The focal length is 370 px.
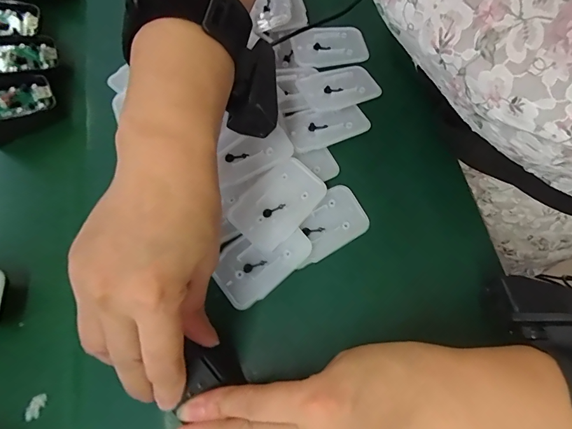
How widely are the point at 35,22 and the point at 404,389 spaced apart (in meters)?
0.439

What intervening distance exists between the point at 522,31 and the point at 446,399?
0.177m

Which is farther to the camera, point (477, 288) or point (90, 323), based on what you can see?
point (477, 288)

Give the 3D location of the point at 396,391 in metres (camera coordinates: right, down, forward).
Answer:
(0.055, 0.088, 0.181)

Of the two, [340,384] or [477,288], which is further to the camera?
[477,288]

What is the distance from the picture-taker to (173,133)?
0.632 ft

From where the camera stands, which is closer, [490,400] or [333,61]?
[490,400]

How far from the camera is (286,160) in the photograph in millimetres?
284

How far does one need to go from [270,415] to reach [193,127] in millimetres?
154

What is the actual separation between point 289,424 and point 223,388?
49 millimetres

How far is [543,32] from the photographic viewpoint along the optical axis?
150 mm

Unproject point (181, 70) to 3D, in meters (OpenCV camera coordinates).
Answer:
(-0.053, -0.075, 0.199)

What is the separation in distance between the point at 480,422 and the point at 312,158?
20.5cm

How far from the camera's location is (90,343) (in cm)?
20.0

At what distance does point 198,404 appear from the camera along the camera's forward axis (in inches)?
8.52

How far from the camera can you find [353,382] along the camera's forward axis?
0.185m

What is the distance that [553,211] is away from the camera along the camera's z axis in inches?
13.01

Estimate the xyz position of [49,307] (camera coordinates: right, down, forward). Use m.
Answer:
(-0.178, 0.070, 0.301)

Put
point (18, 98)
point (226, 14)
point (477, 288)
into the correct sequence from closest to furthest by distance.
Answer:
point (226, 14) → point (477, 288) → point (18, 98)

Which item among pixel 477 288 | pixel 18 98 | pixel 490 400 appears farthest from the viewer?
pixel 18 98

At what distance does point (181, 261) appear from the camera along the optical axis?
18.3cm

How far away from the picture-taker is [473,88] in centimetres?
18.8
